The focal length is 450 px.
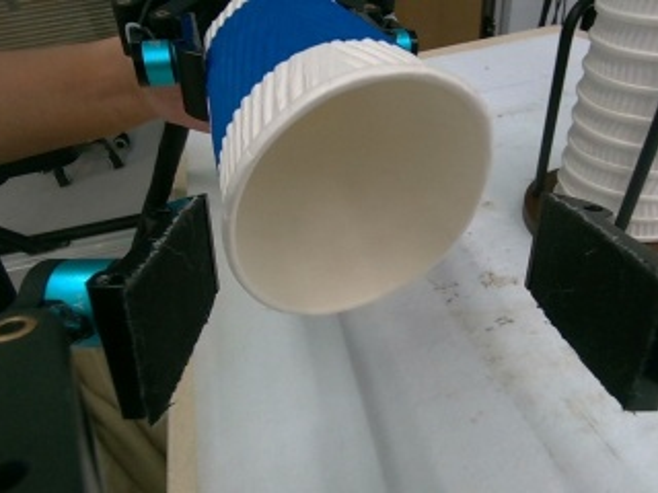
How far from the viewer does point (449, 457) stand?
0.597 ft

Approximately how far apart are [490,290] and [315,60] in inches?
7.67

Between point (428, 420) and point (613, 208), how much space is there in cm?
15.6

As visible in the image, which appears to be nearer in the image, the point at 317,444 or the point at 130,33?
the point at 130,33

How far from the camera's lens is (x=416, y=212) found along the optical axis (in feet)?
0.399

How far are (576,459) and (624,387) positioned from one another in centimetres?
12.4

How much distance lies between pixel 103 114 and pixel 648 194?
12.99 inches

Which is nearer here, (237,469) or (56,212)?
(237,469)

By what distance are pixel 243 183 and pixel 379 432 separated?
0.145m

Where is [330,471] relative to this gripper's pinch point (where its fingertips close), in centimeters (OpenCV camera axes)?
(-1.1, 8.7, 7.2)

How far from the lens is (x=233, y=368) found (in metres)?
0.232

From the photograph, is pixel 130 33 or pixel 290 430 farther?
pixel 290 430

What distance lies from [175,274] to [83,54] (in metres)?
0.268

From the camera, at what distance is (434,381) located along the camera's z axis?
0.210 metres

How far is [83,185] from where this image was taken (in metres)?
1.699

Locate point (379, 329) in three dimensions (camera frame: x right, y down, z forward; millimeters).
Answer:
(27, 44, 239)

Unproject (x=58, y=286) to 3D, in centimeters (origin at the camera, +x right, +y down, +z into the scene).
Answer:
(-4.9, 0.7, 8.2)

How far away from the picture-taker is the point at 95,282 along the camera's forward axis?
0.230 ft

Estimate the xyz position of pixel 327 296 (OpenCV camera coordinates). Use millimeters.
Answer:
(0, 14, 126)

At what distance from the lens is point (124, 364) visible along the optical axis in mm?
72

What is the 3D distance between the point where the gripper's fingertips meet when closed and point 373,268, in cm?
1.6

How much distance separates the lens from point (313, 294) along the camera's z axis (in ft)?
0.407

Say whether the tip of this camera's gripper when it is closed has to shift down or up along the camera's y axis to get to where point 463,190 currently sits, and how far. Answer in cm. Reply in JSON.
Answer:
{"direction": "up", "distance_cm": 2.1}

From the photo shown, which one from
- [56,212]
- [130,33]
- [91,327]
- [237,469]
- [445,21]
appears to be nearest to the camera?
[91,327]

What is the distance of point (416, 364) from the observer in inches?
8.60

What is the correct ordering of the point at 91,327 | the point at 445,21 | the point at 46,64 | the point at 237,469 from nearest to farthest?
the point at 91,327 < the point at 237,469 < the point at 46,64 < the point at 445,21

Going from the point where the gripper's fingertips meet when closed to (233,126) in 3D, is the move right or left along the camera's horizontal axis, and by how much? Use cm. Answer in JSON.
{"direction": "left", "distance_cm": 3.3}
